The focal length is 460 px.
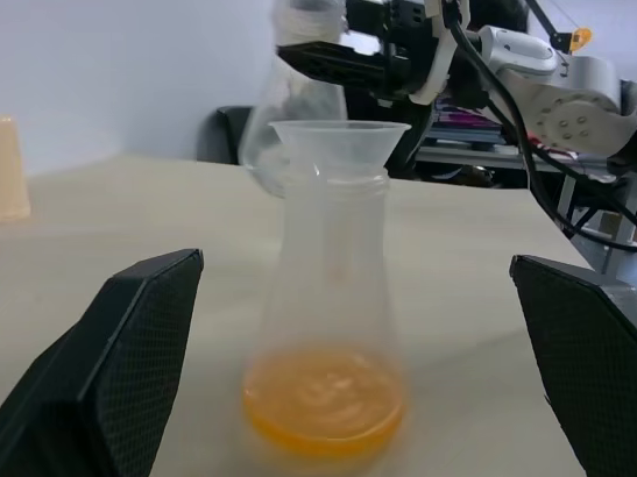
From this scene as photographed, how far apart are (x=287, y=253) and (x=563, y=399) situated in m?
0.143

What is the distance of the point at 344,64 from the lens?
0.906 feet

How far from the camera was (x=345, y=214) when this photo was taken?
191mm

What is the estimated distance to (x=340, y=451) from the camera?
211 mm

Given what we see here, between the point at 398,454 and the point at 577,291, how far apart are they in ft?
0.543

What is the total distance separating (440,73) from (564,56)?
10.1 cm

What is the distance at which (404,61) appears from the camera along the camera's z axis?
0.280 meters

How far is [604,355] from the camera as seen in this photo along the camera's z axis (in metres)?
0.068

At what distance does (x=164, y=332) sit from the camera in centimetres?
7.7

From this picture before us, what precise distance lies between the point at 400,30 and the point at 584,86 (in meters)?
0.129

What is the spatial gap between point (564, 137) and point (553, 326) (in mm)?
288

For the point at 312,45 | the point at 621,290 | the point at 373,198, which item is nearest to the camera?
the point at 621,290

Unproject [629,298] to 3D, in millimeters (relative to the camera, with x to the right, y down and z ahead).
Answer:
(49, 9, 71)

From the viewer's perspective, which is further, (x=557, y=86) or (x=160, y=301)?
(x=557, y=86)

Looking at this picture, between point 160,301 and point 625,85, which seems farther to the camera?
point 625,85

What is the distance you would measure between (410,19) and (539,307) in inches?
9.53

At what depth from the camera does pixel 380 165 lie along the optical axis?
7.43 inches

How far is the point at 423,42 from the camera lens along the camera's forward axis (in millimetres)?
279

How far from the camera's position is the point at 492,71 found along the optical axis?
0.940ft

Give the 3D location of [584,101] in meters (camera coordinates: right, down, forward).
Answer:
(0.178, -0.092, 0.301)

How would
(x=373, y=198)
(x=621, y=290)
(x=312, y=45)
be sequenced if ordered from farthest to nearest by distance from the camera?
(x=312, y=45)
(x=373, y=198)
(x=621, y=290)

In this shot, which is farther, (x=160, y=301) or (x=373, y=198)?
(x=373, y=198)

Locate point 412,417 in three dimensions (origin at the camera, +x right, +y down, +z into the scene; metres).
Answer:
(0.049, 0.094, 0.238)
